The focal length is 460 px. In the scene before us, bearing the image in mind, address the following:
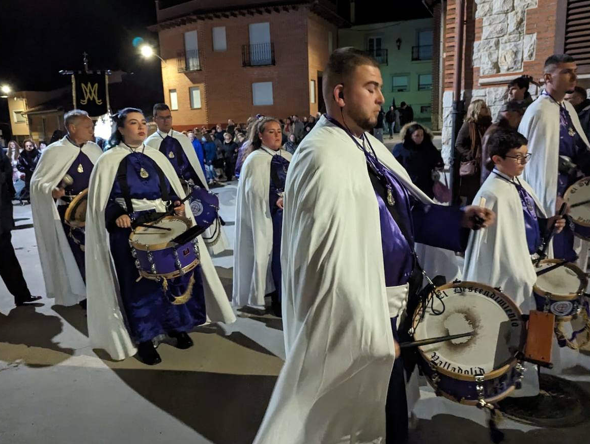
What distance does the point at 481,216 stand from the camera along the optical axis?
234 cm

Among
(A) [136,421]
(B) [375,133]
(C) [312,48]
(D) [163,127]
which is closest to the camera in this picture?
(A) [136,421]

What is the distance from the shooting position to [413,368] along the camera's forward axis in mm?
2446

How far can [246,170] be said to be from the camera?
5.02m

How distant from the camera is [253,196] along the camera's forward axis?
495 cm

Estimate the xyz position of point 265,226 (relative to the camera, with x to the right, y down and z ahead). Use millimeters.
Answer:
(-317, 46, 4991)

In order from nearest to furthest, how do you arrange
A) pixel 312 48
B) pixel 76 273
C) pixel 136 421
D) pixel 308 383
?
pixel 308 383, pixel 136 421, pixel 76 273, pixel 312 48

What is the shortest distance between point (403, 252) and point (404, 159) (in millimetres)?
4422

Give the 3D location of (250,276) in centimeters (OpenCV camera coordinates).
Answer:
(-50, 60, 514)

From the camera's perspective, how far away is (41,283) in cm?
650

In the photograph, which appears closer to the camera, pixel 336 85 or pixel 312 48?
pixel 336 85

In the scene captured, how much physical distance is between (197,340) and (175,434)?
1.42 m

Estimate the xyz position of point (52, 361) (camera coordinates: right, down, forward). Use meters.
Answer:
(-2.19, 1.26, 4.20)

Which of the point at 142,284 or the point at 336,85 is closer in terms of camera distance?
the point at 336,85

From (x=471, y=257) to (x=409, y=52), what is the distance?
3286cm

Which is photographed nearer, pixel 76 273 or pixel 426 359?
pixel 426 359

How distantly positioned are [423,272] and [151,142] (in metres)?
5.41

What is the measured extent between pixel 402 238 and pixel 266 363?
2178 mm

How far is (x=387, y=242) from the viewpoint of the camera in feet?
7.14

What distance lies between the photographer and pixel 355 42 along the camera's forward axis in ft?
109

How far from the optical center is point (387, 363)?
1.93 m

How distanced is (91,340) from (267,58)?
25523 mm

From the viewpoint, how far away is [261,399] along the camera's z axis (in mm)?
3410
